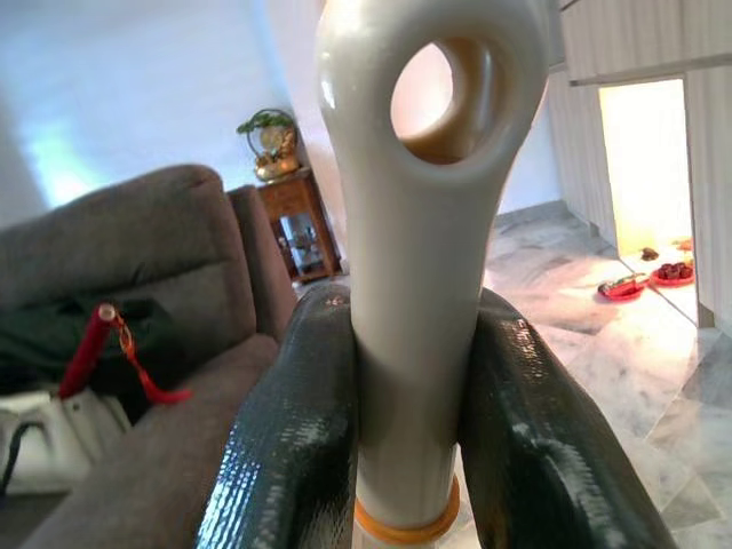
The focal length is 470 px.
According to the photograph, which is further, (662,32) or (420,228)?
(662,32)

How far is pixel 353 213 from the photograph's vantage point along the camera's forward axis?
65mm

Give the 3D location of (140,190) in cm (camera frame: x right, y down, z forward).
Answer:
(-45.0, -16.5, 89.9)

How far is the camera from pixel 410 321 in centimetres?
6.7

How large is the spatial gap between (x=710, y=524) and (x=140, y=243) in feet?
4.001

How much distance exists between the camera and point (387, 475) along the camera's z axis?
0.085m

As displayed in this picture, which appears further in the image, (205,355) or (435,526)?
(205,355)

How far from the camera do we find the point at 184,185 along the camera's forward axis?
0.900 meters

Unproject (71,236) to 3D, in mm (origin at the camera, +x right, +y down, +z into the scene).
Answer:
(-601, -79, 924)

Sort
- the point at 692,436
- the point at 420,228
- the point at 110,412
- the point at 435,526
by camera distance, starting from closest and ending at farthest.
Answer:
the point at 420,228 < the point at 435,526 < the point at 110,412 < the point at 692,436

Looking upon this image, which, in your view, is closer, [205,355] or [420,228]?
[420,228]

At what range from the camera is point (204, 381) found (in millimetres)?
869

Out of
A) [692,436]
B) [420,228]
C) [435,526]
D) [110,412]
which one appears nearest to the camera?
[420,228]

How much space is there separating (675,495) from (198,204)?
1.131 m

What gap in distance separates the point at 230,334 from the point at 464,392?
93.1cm

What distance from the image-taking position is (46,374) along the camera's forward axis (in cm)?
83.0

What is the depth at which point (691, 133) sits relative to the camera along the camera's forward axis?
1.228 m

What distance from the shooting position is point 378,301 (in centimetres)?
6.7

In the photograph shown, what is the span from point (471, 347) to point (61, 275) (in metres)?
1.078

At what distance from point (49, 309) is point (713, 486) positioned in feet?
4.496

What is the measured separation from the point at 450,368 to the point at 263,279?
1.017 meters

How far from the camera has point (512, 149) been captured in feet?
0.203

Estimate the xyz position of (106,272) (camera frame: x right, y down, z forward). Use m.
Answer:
(-0.531, -0.005, 0.926)
